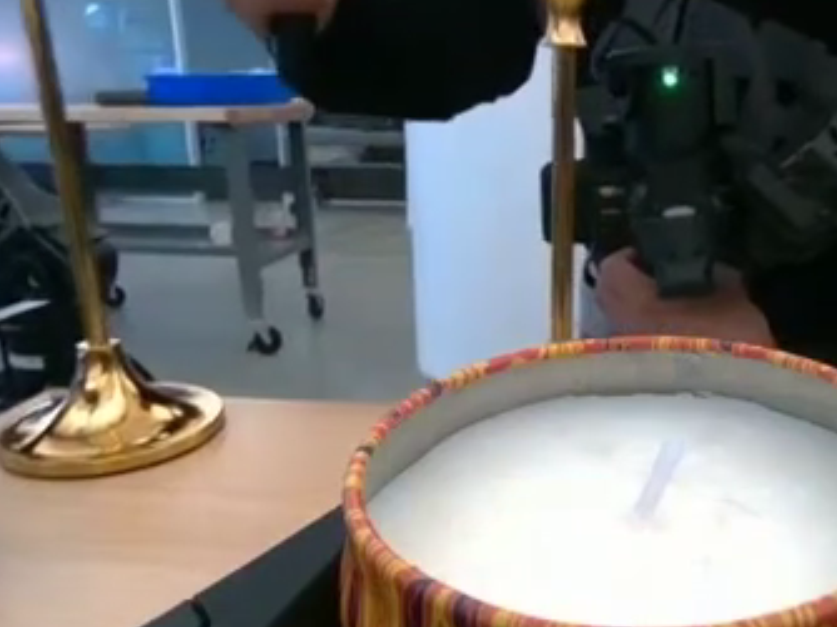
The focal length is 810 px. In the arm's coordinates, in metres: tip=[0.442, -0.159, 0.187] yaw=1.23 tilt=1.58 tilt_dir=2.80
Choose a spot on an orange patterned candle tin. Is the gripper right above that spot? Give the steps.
Orange patterned candle tin: pixel (652, 583)
Where the gripper would land: (612, 518)
Error right in the picture ~ 0.002 m
Error up in the picture ~ -0.031 m
Picture right, in the arm's axes = (cos(yaw), sin(yaw)) = (cos(1.23), sin(1.23)) = (0.334, 0.942)
Picture up, in the arm's axes = (-sin(yaw), cos(yaw)) = (-0.942, 0.334)
Move = error right * picture right + error up * picture up = 0.002 * (0.334, 0.942) + (-0.031) * (-0.942, 0.334) = (0.030, -0.008) m
Goal = tip + move = (0.442, -0.159) + (0.030, -0.008) = (0.472, -0.167) m
Distance to move = sqrt(0.030**2 + (-0.008)**2) = 0.031 m
Lined up (within 0.02 m)? 0.031 >= 0.02, so no
